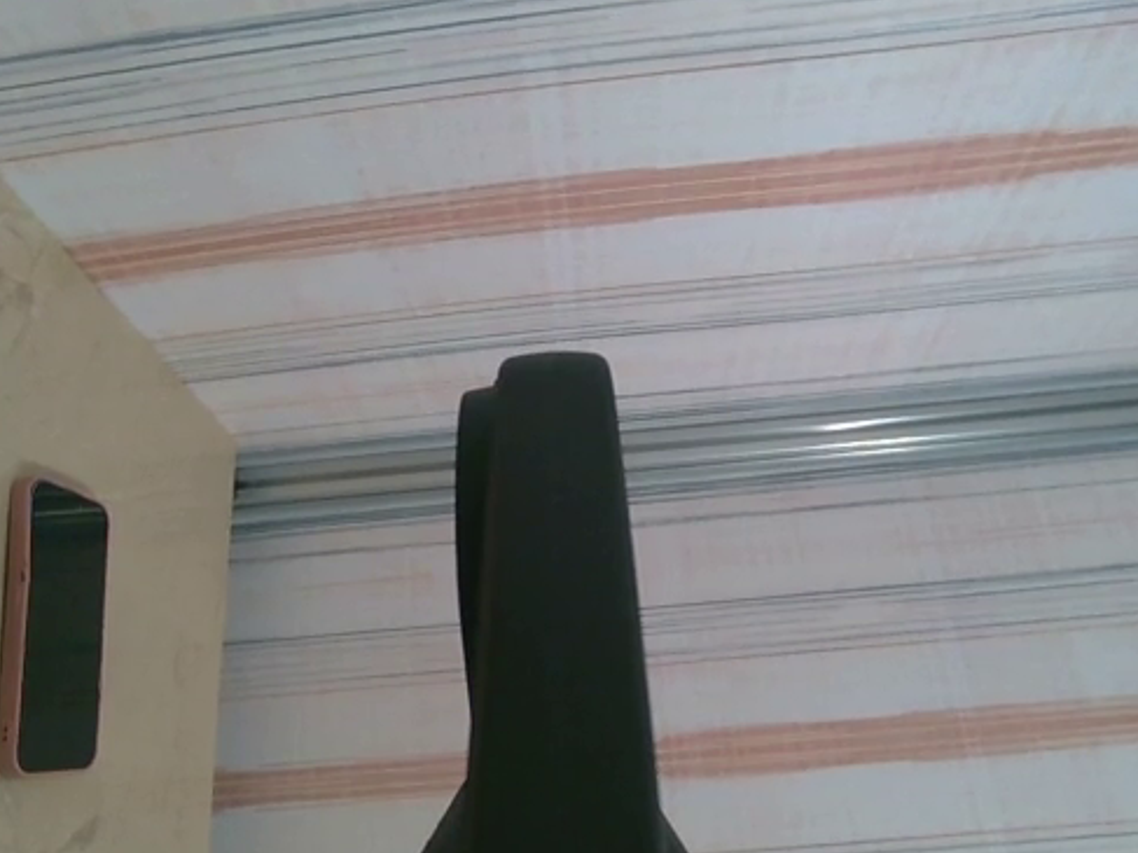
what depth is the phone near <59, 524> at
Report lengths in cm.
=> 47.7 cm.
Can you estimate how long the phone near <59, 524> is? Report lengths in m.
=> 0.149 m.
